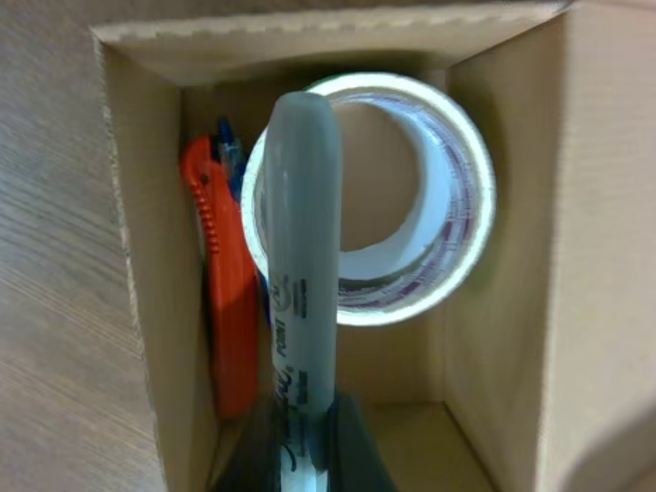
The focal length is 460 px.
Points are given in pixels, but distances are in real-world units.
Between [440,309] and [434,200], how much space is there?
0.236 ft

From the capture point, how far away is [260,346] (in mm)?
246

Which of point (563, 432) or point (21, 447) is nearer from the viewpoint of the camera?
point (563, 432)

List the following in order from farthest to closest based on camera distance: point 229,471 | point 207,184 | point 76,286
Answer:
1. point 76,286
2. point 207,184
3. point 229,471

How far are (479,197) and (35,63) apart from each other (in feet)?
0.706

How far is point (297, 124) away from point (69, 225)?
0.209m

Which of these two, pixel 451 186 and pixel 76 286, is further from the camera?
pixel 76 286

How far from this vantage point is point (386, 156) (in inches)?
9.36

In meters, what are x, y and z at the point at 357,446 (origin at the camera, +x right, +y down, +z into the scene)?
(0.004, 0.031, 0.070)

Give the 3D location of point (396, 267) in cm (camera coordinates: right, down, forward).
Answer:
(3.0, 1.0, 20.4)

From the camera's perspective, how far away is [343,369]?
0.262 m

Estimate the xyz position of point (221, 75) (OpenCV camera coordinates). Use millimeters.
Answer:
(-47, -76, 200)

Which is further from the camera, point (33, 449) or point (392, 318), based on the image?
point (33, 449)

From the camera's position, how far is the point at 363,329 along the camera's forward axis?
0.847 ft

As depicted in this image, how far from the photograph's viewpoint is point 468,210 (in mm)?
180

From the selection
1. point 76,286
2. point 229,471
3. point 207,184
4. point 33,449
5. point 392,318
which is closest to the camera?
point 229,471

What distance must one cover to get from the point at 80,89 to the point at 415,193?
177 millimetres

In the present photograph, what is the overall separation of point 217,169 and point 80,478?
0.210 meters

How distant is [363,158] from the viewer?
0.237 meters

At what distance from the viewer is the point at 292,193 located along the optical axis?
7.2cm

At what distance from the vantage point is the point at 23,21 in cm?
21.0

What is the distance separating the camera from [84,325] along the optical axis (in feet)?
0.805

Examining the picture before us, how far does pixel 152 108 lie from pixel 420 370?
0.198m
